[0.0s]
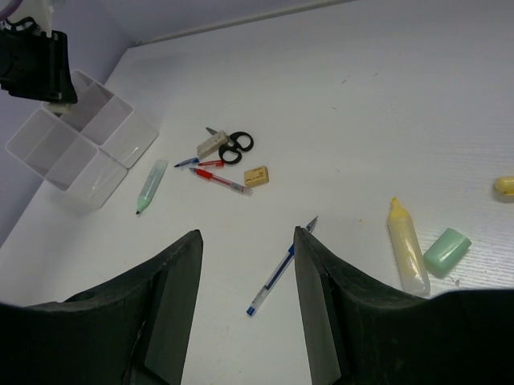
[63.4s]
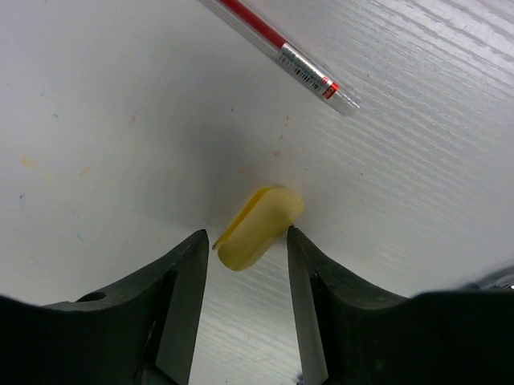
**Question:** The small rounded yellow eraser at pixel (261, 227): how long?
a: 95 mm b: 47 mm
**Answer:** b

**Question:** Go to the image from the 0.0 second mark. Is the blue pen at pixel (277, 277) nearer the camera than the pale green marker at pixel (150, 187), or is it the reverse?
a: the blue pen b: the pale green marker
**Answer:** a

